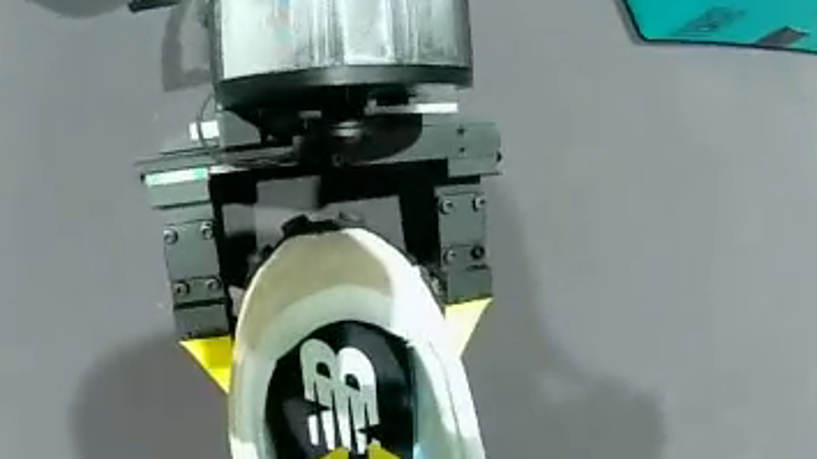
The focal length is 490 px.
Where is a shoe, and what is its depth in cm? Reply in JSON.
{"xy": [345, 351], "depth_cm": 18.9}
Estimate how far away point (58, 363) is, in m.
0.219
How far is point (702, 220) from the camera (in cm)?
25.6
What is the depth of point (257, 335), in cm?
14.7
